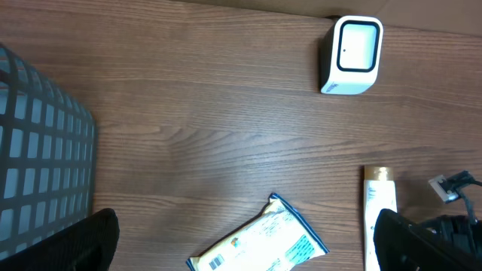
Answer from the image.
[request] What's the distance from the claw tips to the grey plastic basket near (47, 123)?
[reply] About 11.0 inches straight-line.
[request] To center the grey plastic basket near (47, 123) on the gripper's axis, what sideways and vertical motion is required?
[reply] It's 8.5 inches to the left and 1.3 inches down.
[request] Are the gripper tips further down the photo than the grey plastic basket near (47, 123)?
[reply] Yes.
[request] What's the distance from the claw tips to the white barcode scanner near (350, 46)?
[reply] About 16.4 inches straight-line.
